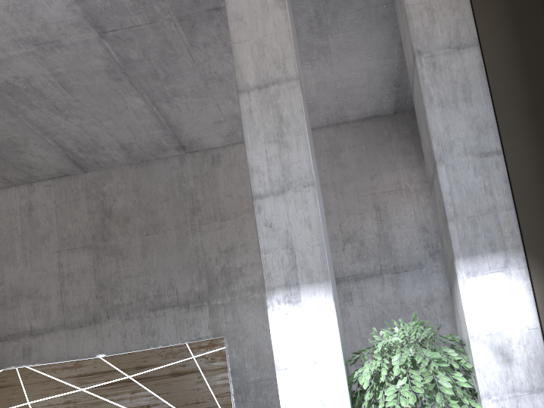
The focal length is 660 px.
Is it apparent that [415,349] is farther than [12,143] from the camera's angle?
No

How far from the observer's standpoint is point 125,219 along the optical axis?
319 inches

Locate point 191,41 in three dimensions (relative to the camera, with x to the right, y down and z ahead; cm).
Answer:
(-70, -141, 624)

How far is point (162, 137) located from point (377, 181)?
2.49 meters

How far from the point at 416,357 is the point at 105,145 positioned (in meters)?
5.16

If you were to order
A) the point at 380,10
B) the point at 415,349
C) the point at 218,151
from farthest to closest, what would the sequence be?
the point at 218,151, the point at 380,10, the point at 415,349

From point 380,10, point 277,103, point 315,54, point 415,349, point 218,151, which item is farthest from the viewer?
point 218,151

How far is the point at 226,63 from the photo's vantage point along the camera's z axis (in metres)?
6.62

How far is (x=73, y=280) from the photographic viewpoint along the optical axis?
7.97m

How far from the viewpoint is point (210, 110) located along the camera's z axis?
7.40 meters

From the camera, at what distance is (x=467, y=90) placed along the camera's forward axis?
419 cm

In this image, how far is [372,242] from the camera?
294 inches

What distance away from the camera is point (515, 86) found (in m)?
4.14

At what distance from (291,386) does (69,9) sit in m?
3.62

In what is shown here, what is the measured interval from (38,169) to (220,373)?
10.7 ft

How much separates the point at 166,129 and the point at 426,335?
15.0 ft

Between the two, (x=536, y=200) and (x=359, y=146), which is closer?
(x=536, y=200)

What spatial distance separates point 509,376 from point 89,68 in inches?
184

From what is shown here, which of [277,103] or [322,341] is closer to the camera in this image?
[322,341]

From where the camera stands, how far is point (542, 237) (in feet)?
12.5

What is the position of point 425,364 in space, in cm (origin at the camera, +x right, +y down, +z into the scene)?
(87, 90, 362)

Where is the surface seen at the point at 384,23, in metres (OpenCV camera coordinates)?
(1.03, -1.62, 6.32)

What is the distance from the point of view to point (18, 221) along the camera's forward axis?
8.35 metres
